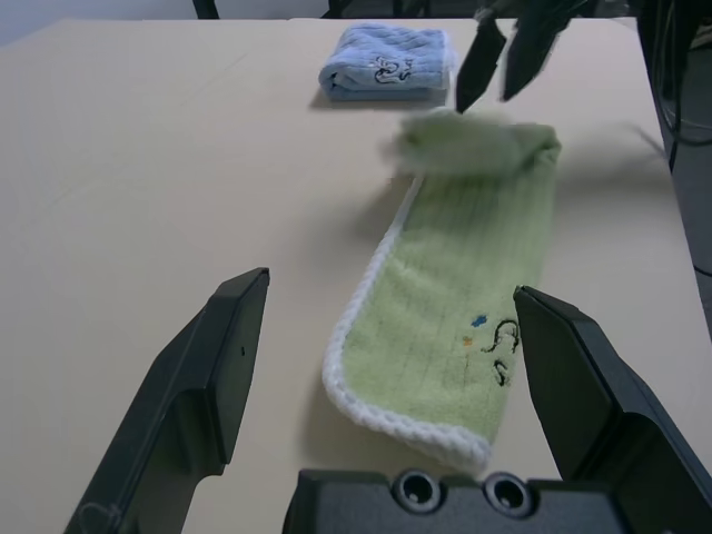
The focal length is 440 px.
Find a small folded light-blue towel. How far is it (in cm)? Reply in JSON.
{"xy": [389, 62], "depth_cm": 46.1}
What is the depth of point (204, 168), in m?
0.428
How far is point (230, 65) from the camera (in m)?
0.575
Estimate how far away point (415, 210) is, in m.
0.358
